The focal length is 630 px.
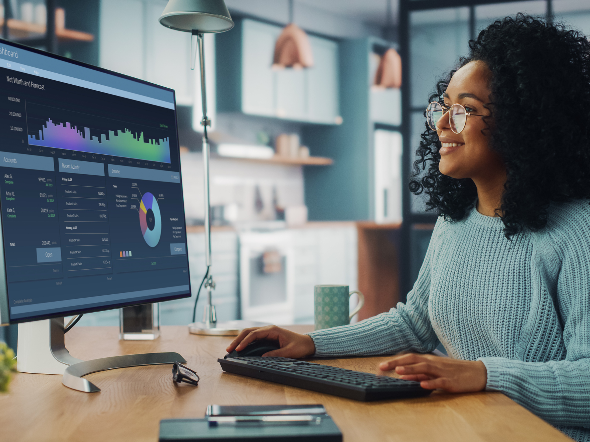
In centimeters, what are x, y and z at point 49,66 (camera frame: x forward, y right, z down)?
(97, -39, -24)

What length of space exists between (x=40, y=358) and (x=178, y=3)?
3.16ft

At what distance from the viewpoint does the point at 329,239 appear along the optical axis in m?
6.09

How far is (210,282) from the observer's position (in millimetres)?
1611

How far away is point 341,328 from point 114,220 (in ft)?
1.62

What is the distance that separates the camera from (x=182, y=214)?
49.1 inches

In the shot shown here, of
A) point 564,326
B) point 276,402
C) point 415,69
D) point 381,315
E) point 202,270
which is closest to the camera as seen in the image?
point 276,402

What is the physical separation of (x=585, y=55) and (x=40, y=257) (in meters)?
1.05

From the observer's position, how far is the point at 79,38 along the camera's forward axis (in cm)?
426

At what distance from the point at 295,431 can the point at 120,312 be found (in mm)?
757

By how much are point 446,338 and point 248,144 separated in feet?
16.3

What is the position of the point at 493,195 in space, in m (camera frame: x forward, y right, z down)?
(1.28, 0.39, -0.05)

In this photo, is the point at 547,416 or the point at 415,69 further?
the point at 415,69

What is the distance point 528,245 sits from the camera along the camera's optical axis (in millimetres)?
1146

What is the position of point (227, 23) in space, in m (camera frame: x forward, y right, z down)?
(1.68, -0.18, -0.53)

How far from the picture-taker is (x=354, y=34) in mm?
7153

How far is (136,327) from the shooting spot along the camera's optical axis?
136 centimetres

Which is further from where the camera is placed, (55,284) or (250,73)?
(250,73)

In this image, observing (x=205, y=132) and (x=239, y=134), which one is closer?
(x=205, y=132)

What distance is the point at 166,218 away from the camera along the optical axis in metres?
1.19

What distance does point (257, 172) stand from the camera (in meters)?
6.26

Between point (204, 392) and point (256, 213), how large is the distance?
5294 mm

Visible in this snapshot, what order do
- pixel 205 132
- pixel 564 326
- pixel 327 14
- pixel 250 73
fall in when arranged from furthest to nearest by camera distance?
1. pixel 327 14
2. pixel 250 73
3. pixel 205 132
4. pixel 564 326
